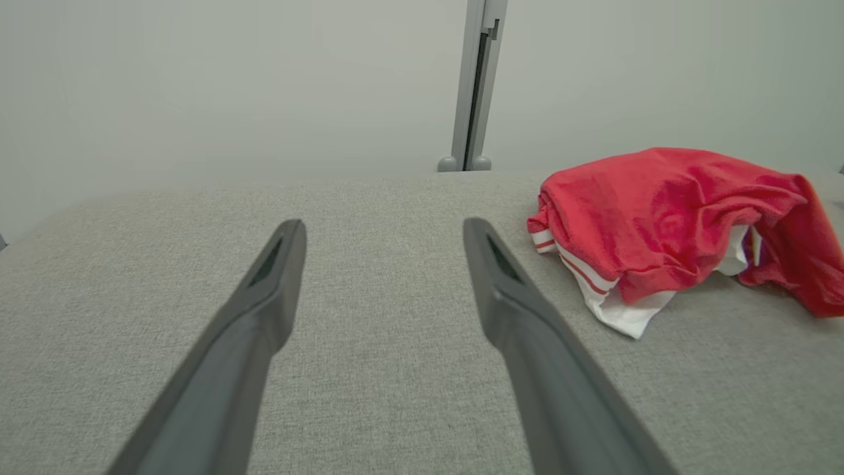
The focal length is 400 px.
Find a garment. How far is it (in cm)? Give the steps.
Position in the image: (657, 215)
Edges: (557, 252), (828, 224)
Size in pixels = √((828 − 557)² + (252 − 224)²) = 272 px
Actual size ≈ 18.1 cm
Depth = focal length × actual size / size in pixels = 400 × 18.1 / 272 = 26.6 cm
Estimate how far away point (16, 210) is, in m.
0.775
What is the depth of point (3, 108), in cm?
67.1
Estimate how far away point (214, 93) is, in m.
0.706
